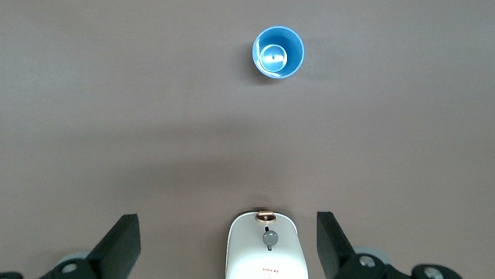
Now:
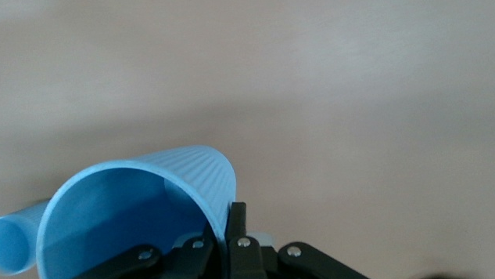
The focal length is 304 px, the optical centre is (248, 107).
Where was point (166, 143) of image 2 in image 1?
[59, 84]
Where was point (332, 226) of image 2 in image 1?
[186, 162]
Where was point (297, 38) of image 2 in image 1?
[170, 12]
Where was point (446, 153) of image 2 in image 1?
[273, 112]
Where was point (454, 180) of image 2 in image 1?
[278, 133]
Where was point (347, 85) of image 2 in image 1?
[204, 53]
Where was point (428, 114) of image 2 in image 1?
[262, 81]
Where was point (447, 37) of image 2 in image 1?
[279, 24]
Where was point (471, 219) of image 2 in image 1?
[287, 163]
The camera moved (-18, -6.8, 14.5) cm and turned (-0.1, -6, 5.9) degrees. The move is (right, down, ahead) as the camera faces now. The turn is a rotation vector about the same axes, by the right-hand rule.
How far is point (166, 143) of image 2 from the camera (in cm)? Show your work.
Same point in image 1: (59, 84)
Lens distortion: small
Without the rotation = (59, 84) rotated by (0.1, 6, -5.9) degrees = (99, 102)
Parallax in x = 99 - 166 = -67 px
Pixels from centre = 99 - 248 = -149 px
Depth = (focal length * move right - pixels from centre * move ahead) / parallax = (304 * (-18) - (-149) * 14.5) / (-67) = (-5472 - (-2160.5)) / (-67) = -3311.5 / (-67) = 49.4 cm
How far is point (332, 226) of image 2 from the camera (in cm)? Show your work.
Same point in image 1: (186, 162)
Lens distortion: small
Without the rotation = (186, 162) rotated by (0.1, 6, -5.9) degrees = (224, 165)
Parallax in x = 224 - 332 = -108 px
Pixels from centre = 224 - 248 = -24 px
Depth = (focal length * move right - pixels from centre * move ahead) / parallax = (304 * (-18) - (-24) * 14.5) / (-108) = (-5472 - (-348)) / (-108) = -5124 / (-108) = 47.4 cm
